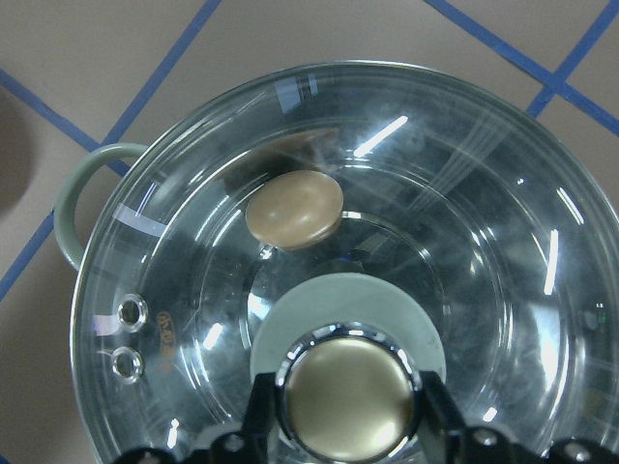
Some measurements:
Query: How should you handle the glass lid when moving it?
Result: Hold it securely by its knob and set it down gently, because glass can break.
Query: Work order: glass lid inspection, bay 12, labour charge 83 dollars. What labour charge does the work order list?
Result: 83 dollars
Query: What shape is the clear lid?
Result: Round
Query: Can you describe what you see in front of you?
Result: I'm looking down at a pot with a clear glass lid that has a cream-gold knob on top. Through the glass I can see a brownish oval item and a pale round shape. The pot sits on a beige surface marked with crossing blue lines.
Query: Please report the distance between the lens and point (x=584, y=171).
Result: Approx. 18.0cm
